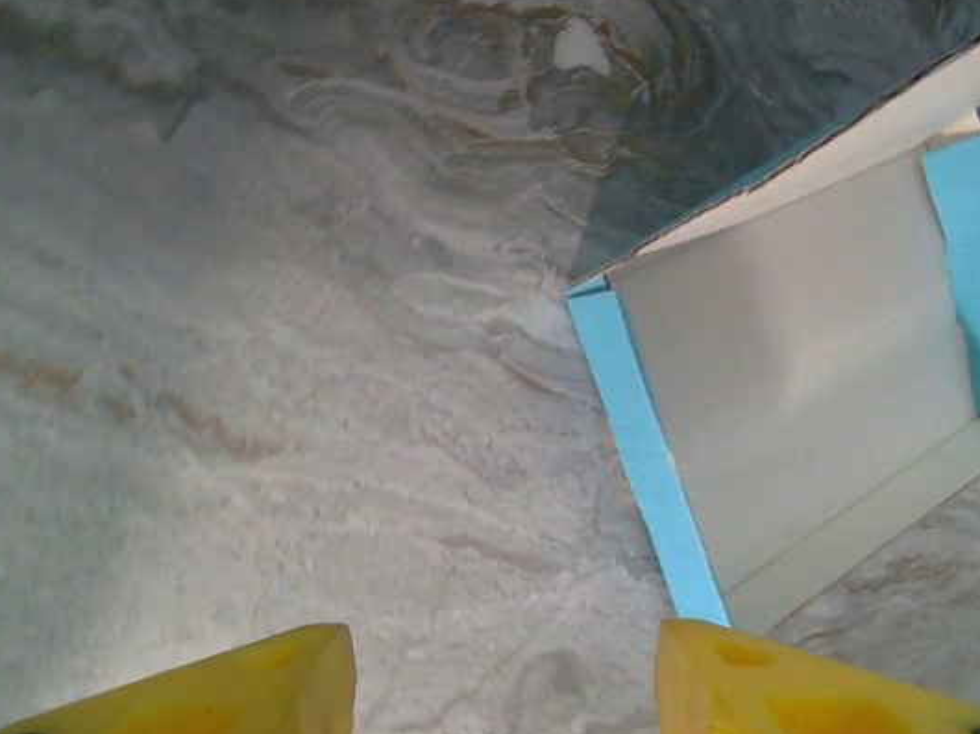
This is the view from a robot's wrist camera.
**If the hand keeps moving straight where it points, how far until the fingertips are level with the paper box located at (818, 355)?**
~20.6 centimetres.

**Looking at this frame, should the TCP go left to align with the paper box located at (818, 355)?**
No.

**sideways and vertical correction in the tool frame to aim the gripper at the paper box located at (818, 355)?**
Right by 13.0 centimetres and down by 4.3 centimetres.

